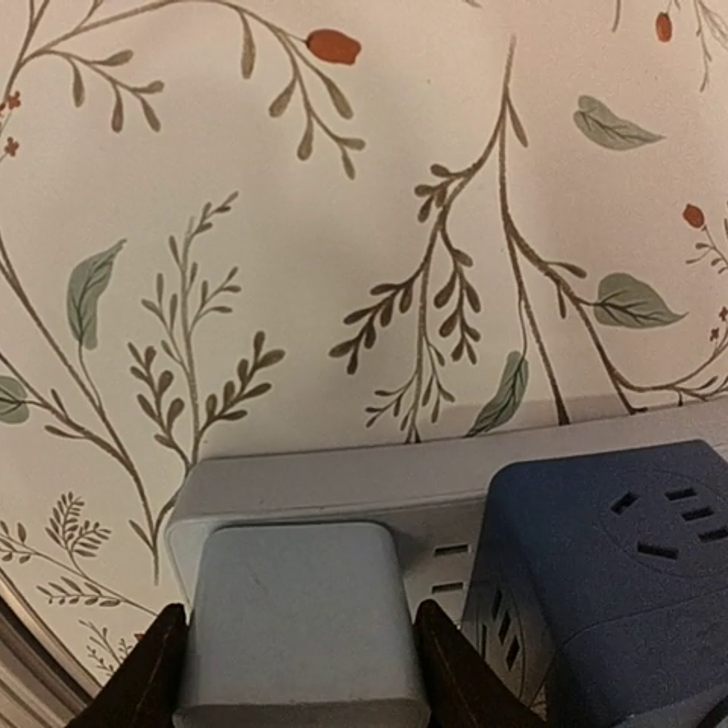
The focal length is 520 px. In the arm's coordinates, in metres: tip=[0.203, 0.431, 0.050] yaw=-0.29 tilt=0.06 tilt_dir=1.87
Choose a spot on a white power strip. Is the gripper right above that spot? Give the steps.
White power strip: at (425, 489)
Spot straight below the gripper: (304, 495)
Offset right in the image ≈ 0.027 m
Offset up in the image ≈ 0.017 m
Image right, in the arm's axes = (cos(yaw), sin(yaw)) = (cos(-0.29), sin(-0.29)) = (0.958, -0.286)
Image up, in the arm's axes = (-sin(yaw), cos(yaw)) = (0.286, 0.958)
Move = offset right × image right + offset up × image up = 0.027 × (0.958, -0.286) + 0.017 × (0.286, 0.958) = (0.031, 0.009) m
New position = tip + move = (0.203, 0.431) + (0.031, 0.009) = (0.234, 0.440) m
Distance to move = √(0.031² + 0.009²) = 0.032 m
Lined up (within 0.02 m)? 0.032 ≥ 0.02, so no
